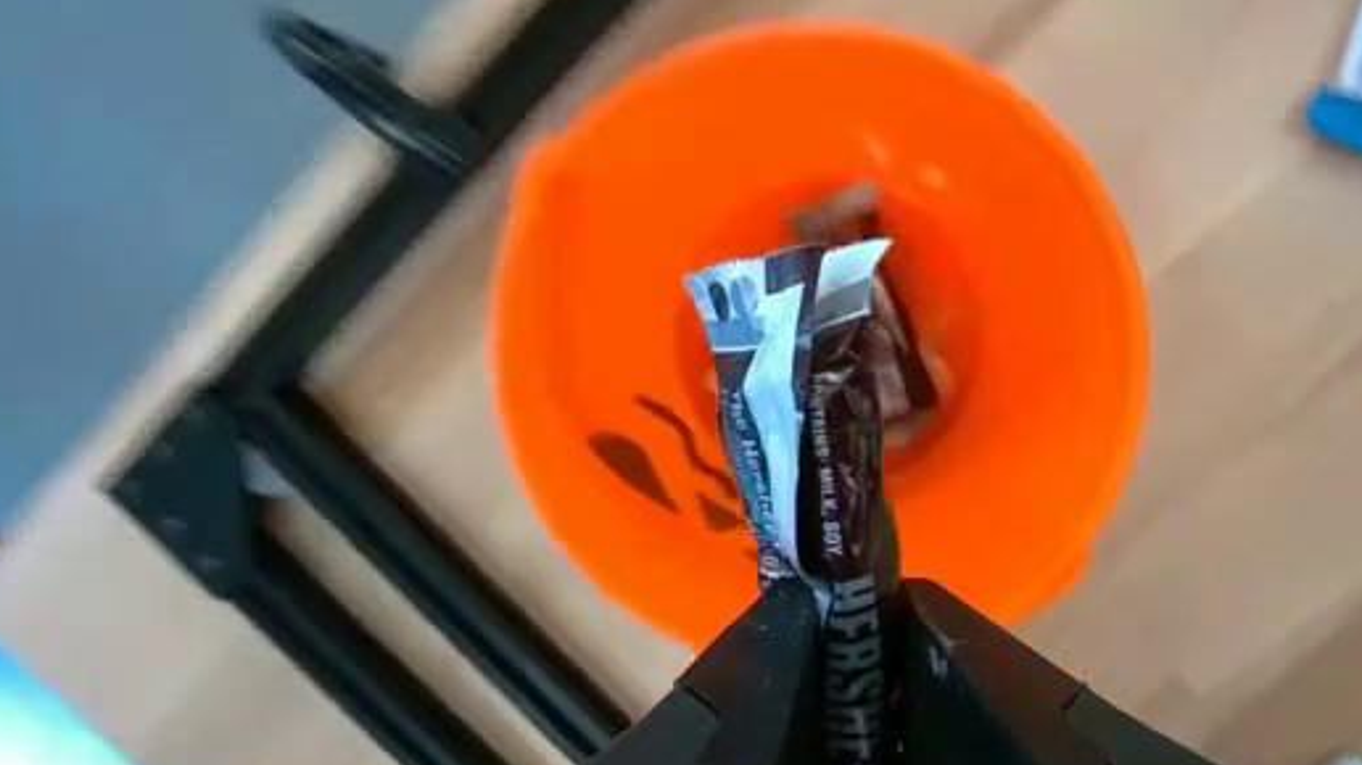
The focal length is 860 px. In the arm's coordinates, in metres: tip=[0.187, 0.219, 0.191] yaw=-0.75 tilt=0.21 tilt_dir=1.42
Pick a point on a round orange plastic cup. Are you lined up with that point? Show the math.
Round orange plastic cup: pixel (782, 112)
Going straight down, the gripper lands at: (863, 622)
Offset right in the picture ~ -0.024 m
Offset up in the picture ~ 0.088 m
Picture right, in the arm's axes = (cos(yaw), sin(yaw)) = (cos(-0.75), sin(-0.75)) = (0.732, -0.682)
Picture up, in the arm's axes = (-sin(yaw), cos(yaw)) = (0.682, 0.732)
Move = offset right * picture right + offset up * picture up = -0.024 * (0.732, -0.682) + 0.088 * (0.682, 0.732) = (0.042, 0.081) m
Goal = tip + move = (0.187, 0.219) + (0.042, 0.081) = (0.229, 0.300) m
Length of the move = sqrt(0.042**2 + 0.081**2) = 0.091 m
Lined up (within 0.02 m)? 0.091 >= 0.02, so no
